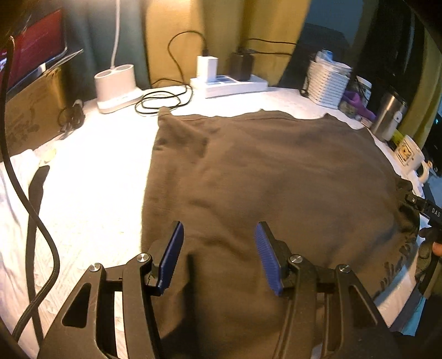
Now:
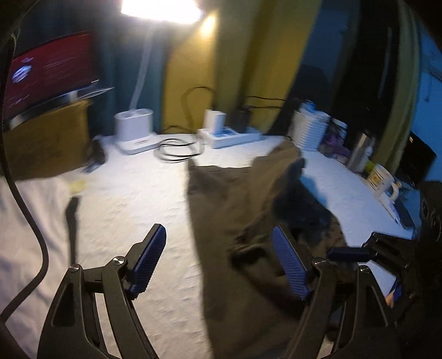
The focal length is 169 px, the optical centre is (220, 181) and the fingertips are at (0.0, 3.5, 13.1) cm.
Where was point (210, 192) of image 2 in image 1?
[184, 146]
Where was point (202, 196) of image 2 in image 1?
[171, 152]
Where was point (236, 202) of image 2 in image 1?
[215, 158]
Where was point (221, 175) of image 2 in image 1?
[199, 125]
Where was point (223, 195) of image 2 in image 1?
[200, 150]
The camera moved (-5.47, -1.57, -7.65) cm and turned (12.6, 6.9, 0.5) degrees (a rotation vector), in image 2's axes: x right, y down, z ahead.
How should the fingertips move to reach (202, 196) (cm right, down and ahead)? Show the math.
Same point in image 1: (171, 152)
Lens distortion: small
With the camera's turn undone = (171, 152) rotated by (-12.6, -6.9, -0.5) degrees = (149, 190)
Disparity in x = 149 − 202 = -53 px
Pixels from centre = 149 − 220 = -71 px
Depth = (focal length × move right − pixels from centre × move ahead) / disparity = (169 × (-5.47) − (-71) × (-7.65)) / (-53) = (-924.43 − 543.15) / (-53) = -1467.58 / (-53) = 27.7 cm
Right of the camera = (x − centre x) × depth / focal length = (202 − 220) × 27.7 / 169 = -3.0 cm
Down from the camera = (y − centre y) × depth / focal length = (196 − 181) × 27.7 / 169 = 2.5 cm
Offset = (right, down, depth) − fingertips = (-3.0, 2.5, 27.7) − (0.0, 3.5, 13.1) = (-3.0, -1.0, 14.6) cm
Between the fingers? no
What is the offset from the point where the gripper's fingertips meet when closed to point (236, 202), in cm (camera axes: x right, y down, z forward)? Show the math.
Same point in image 1: (215, 158)
Lens distortion: small
With the camera's turn undone = (215, 158) rotated by (-12.6, -6.9, -0.5) degrees = (194, 195)
Disparity in x = 194 − 236 = -42 px
Pixels from centre = 194 − 220 = -26 px
Depth = (focal length × move right − pixels from centre × move ahead) / disparity = (169 × (-5.47) − (-26) × (-7.65)) / (-42) = (-924.43 − 198.9) / (-42) = -1123.33 / (-42) = 26.7 cm
Right of the camera = (x − centre x) × depth / focal length = (236 − 220) × 26.7 / 169 = 2.5 cm
Down from the camera = (y − centre y) × depth / focal length = (202 − 181) × 26.7 / 169 = 3.3 cm
Offset = (right, down, depth) − fingertips = (2.5, 3.3, 26.7) − (0.0, 3.5, 13.1) = (2.5, -0.2, 13.6) cm
Between the fingers? no
